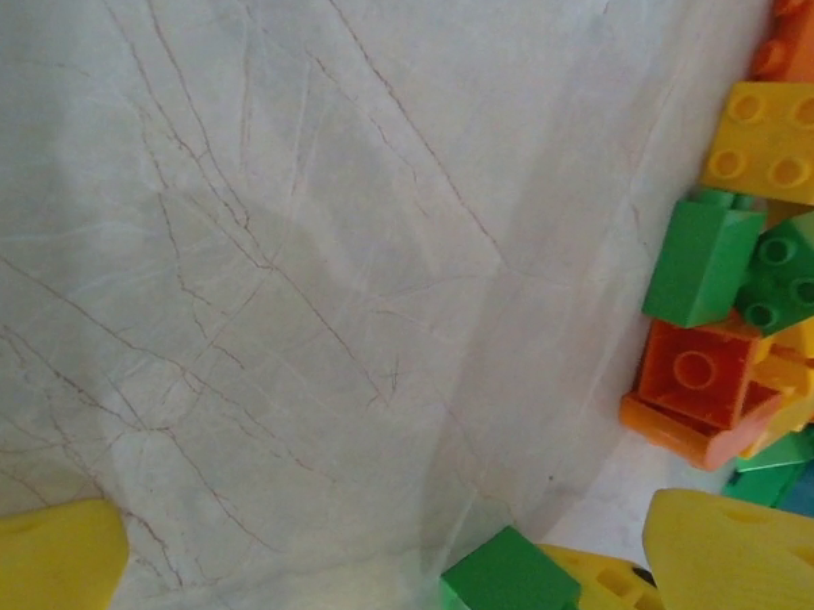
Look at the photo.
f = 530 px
In order to be centred horizontally, the green brick @ 710,241 would have to be shifted to the left.
In the image, the sideways direction toward the orange lego @ 698,369 for the gripper is right.
The vertical direction in the image that takes the gripper away from the green brick @ 710,241 is down.
The vertical direction in the picture that takes the green brick @ 710,241 to the orange lego @ 698,369 is down.
